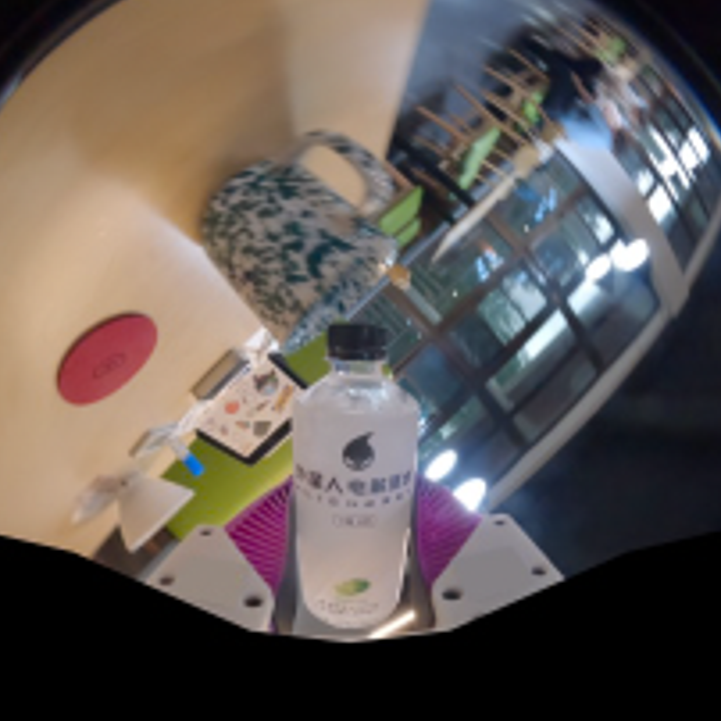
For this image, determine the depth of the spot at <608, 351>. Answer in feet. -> 9.5 feet
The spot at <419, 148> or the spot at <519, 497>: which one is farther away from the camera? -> The spot at <519, 497>
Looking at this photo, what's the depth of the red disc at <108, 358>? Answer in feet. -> 0.5 feet
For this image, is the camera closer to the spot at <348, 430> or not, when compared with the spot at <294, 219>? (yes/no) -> Yes
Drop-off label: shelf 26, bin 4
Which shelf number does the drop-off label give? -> Shelf 26
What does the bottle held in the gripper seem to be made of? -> It seems to be made of clear plastic.
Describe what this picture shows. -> A gripper with purple ribbed fingers holds a dark-capped bottle near a pale tabletop with a speckled green-and-white mug and a red disc, with windows and lights in the background.
